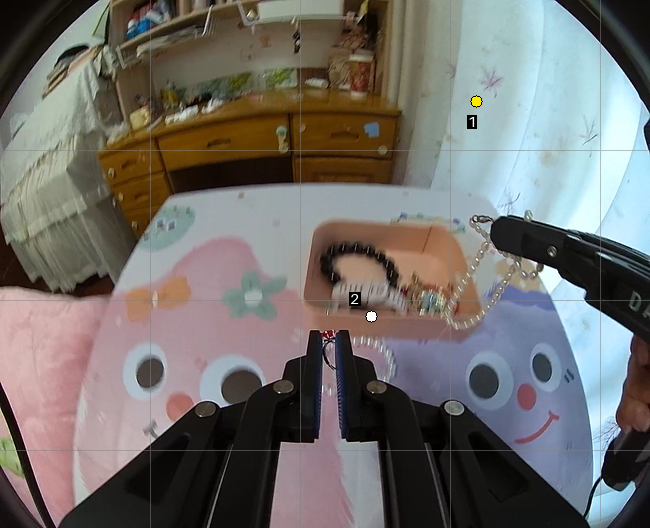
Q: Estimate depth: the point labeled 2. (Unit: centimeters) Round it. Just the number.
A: 21
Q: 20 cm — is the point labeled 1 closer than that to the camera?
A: No
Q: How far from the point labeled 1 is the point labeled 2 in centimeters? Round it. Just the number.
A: 46
